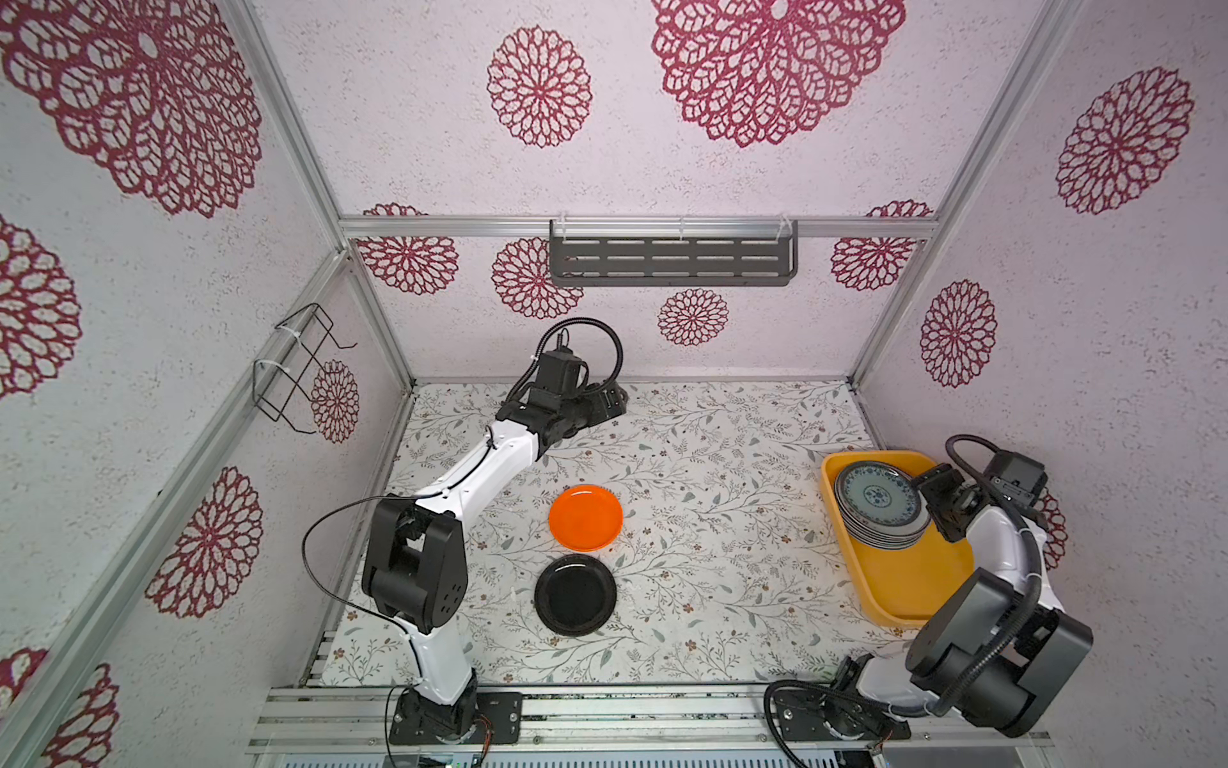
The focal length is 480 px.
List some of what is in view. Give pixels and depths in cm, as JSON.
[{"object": "orange plastic plate", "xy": [584, 518], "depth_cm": 99.9}, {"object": "black plate", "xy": [575, 594], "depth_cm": 86.9}]
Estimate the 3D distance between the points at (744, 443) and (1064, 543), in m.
0.563
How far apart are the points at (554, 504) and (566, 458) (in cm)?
12.1
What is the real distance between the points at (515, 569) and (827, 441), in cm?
76.2
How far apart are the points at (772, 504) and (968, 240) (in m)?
0.640
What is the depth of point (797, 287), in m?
1.098
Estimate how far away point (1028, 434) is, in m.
0.790
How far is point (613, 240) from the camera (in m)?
0.982
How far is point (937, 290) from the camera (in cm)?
99.5
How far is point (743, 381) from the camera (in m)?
1.248
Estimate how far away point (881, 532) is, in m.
0.913
